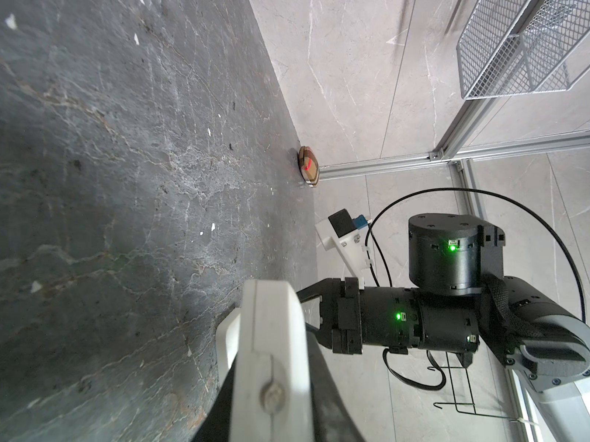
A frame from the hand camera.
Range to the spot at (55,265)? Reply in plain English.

The camera sees the spot at (55,265) at a depth of 8.0 cm.

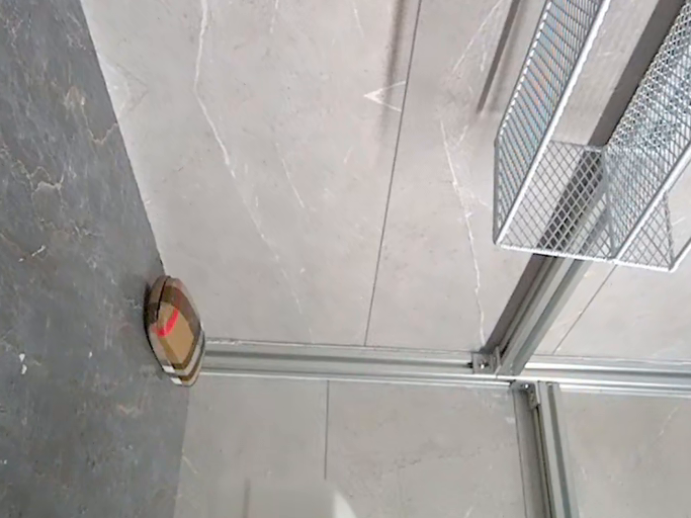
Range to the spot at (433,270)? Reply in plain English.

The camera sees the spot at (433,270) at a depth of 76.3 cm.

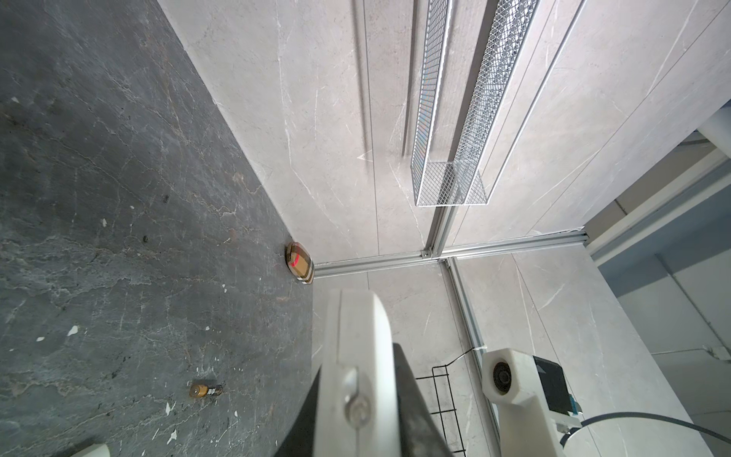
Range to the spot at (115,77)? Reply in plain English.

The camera sees the spot at (115,77) at a depth of 21.1 cm.

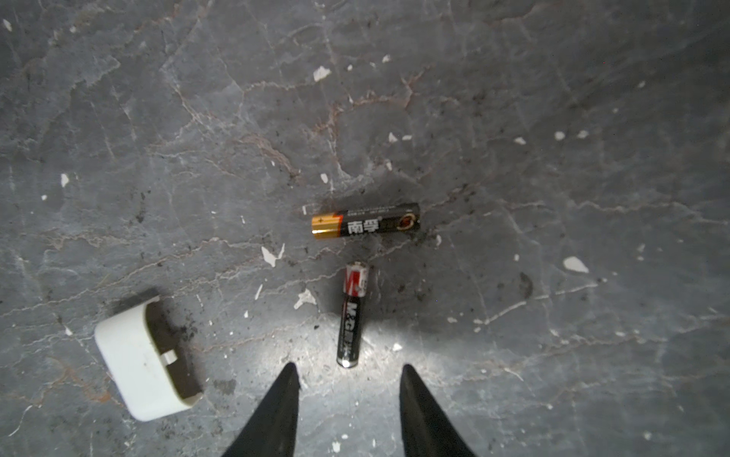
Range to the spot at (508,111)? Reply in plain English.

The camera sees the spot at (508,111) at a depth of 9.6 cm.

